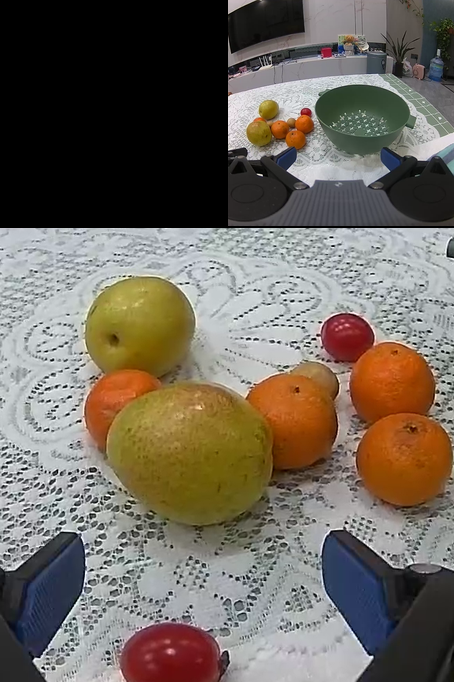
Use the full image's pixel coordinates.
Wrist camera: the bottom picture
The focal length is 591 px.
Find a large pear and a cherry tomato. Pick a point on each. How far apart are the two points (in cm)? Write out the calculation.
Large pear: at (192, 453), depth ≈ 22.4 cm
Cherry tomato: at (347, 336), depth ≈ 33.6 cm
Difference in the image plane ≈ 10.6 cm
Depth difference = 33.6 - 22.4 = 11.2 cm
Distance = √(difference in the image plane² + depth difference²) = √(10.6² + 11.2²) = 15.4 cm
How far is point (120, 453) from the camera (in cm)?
23.5
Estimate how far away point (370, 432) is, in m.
0.260
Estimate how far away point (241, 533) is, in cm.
25.4
